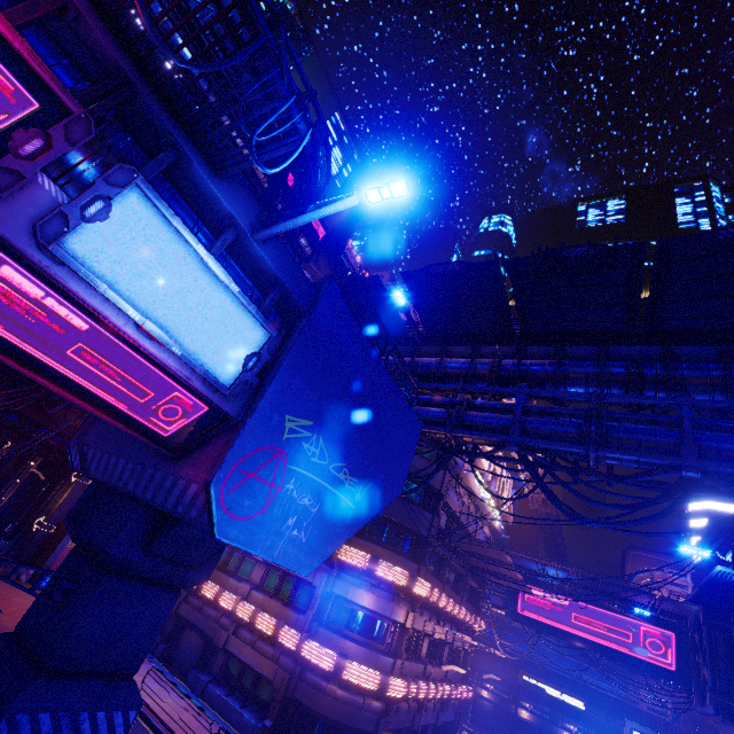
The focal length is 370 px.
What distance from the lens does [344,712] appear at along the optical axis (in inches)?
691

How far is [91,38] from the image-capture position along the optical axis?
5.12 m

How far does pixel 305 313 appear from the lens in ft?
28.5

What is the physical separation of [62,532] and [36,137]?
33.5m

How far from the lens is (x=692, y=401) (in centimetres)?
1190

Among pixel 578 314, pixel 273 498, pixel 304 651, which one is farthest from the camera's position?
pixel 304 651

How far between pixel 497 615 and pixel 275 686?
28.6 m

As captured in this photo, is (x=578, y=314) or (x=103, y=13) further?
(x=578, y=314)

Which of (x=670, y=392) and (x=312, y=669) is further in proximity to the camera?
(x=312, y=669)

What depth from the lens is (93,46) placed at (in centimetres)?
521

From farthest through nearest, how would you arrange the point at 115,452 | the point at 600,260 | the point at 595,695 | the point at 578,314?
the point at 595,695 → the point at 578,314 → the point at 600,260 → the point at 115,452

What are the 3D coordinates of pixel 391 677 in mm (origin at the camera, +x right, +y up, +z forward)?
(1251, -15744, 18625)

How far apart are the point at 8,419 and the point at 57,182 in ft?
110

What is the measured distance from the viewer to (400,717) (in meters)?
20.5

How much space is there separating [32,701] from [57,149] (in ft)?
31.5

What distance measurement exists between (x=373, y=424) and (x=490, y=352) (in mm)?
8514

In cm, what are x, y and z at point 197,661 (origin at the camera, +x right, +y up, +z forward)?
(-988, -1718, 2144)

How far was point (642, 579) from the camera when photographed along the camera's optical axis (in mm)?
52344

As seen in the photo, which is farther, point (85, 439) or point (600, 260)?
point (600, 260)

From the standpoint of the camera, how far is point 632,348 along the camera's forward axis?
13844mm

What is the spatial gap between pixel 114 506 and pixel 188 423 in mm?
3890

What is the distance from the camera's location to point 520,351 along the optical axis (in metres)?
15.9

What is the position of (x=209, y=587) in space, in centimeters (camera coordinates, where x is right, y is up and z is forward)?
(-991, -1387, 2306)
